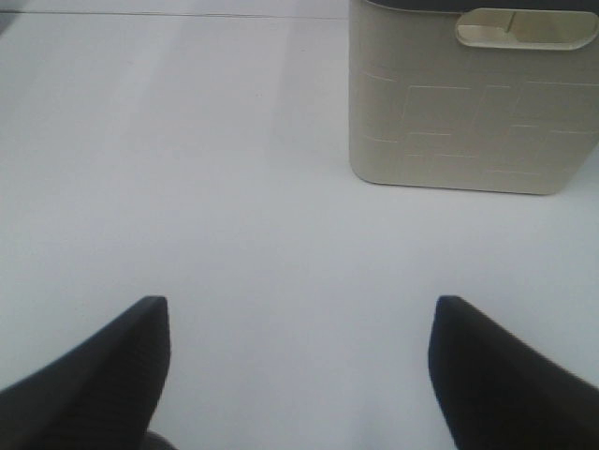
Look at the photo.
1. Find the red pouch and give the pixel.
I can't find the red pouch in this picture.
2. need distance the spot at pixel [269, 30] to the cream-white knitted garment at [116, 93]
No cream-white knitted garment in view, so I can't say.
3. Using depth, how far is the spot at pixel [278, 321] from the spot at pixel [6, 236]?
From the spot at pixel [278, 321] to the spot at pixel [6, 236] it is 27.0 cm.
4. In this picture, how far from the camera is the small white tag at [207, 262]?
I'd need a view that shows the small white tag, and this one doesn't.
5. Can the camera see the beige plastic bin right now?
Yes.
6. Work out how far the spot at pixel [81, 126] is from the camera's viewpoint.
From the lens, the spot at pixel [81, 126] is about 54.0 cm away.
